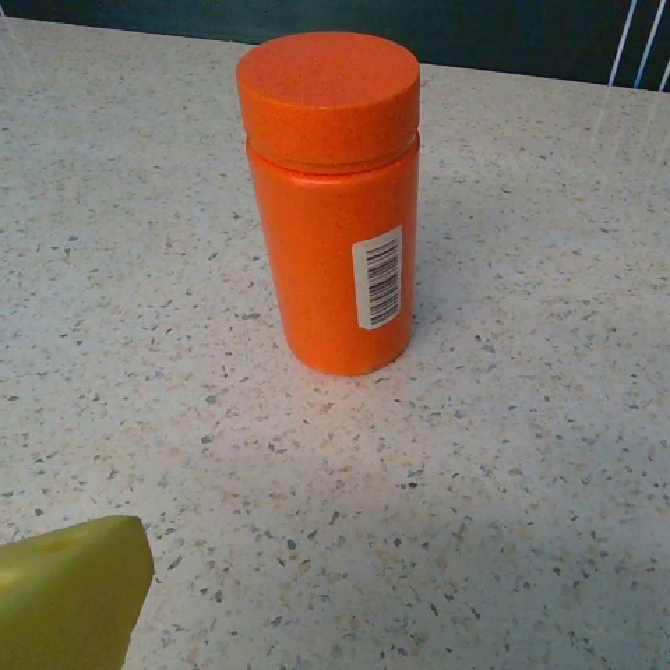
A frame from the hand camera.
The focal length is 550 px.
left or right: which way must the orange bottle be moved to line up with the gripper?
right
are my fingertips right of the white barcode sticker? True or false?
true
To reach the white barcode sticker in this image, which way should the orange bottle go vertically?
down
